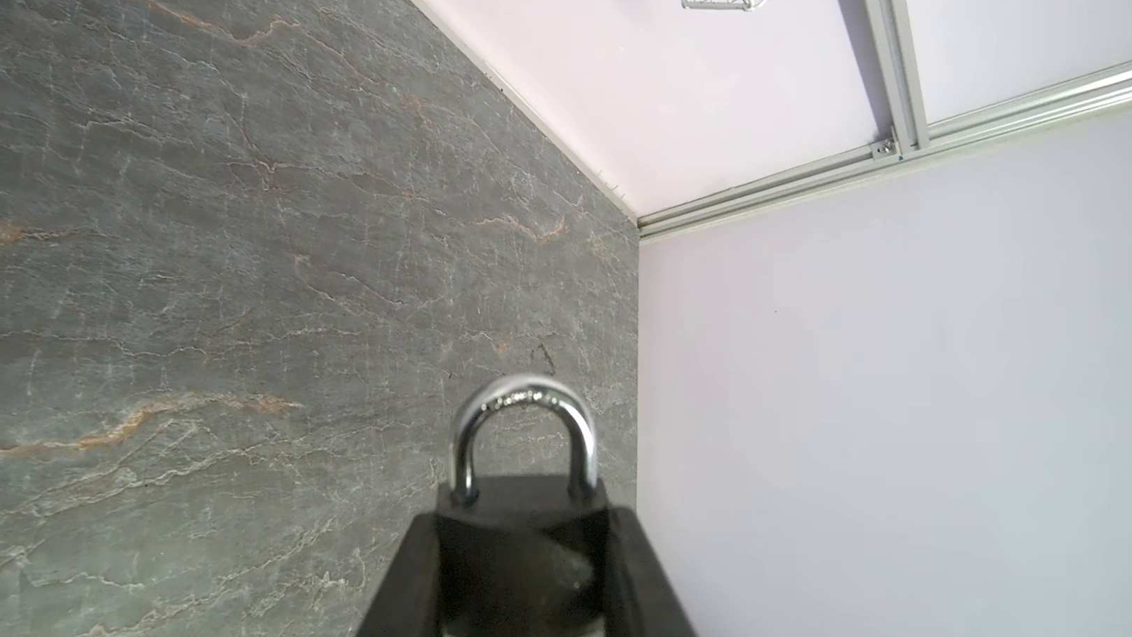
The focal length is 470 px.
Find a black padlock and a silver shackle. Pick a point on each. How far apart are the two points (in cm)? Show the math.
Black padlock: at (520, 526), depth ~ 8.3 cm
Silver shackle: at (525, 388), depth ~ 8.3 cm
Offset in the image plane ~ 2.3 cm
Depth offset = 8.3 - 8.3 = 0.0 cm
Straight-line distance = sqrt(offset in the image plane**2 + depth offset**2) = sqrt(2.3**2 + 0.0**2) = 2.3 cm
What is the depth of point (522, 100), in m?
0.636
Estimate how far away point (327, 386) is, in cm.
36.3
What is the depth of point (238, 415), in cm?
31.3
